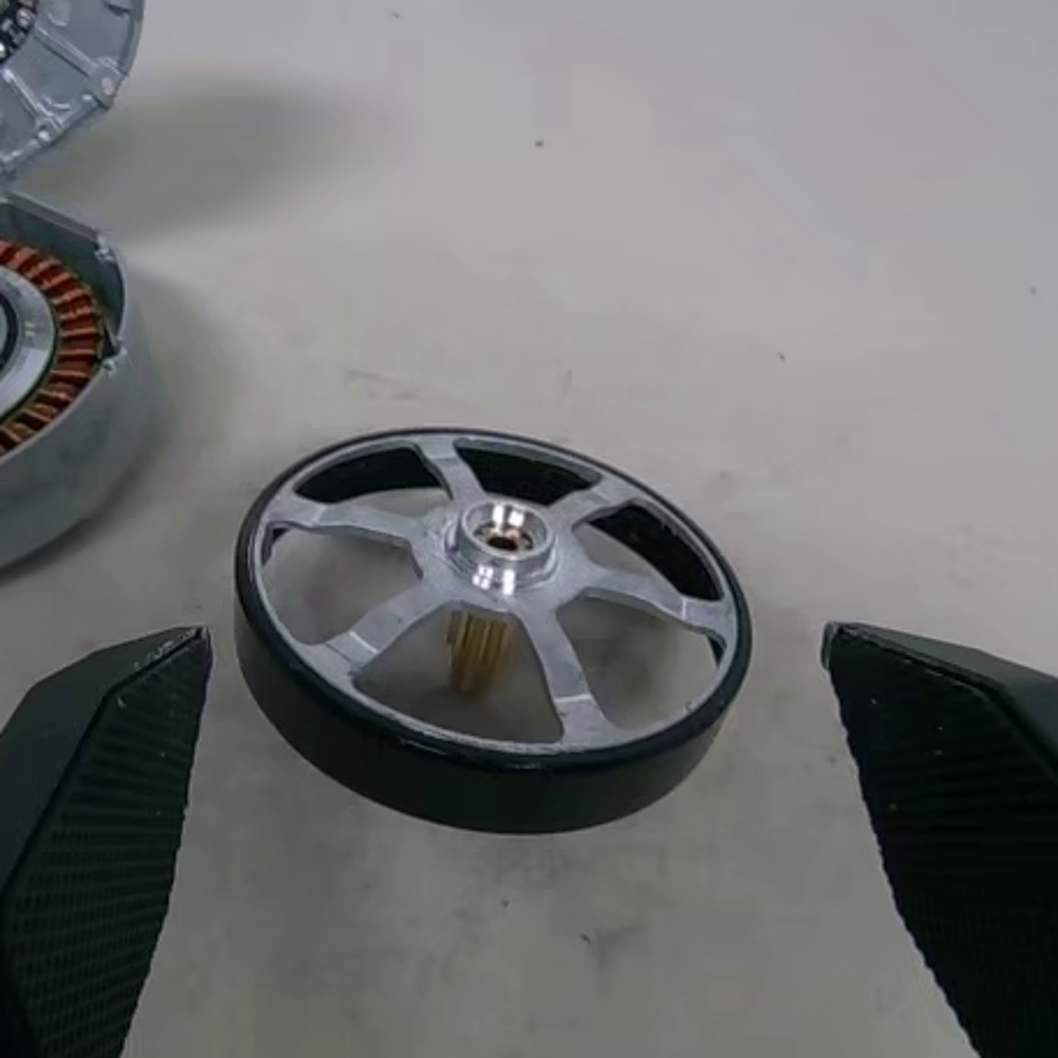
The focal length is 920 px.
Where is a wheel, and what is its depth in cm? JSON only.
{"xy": [503, 556], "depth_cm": 14.1}
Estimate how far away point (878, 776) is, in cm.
9.2
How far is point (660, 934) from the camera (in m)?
0.133
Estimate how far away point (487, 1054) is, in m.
0.123
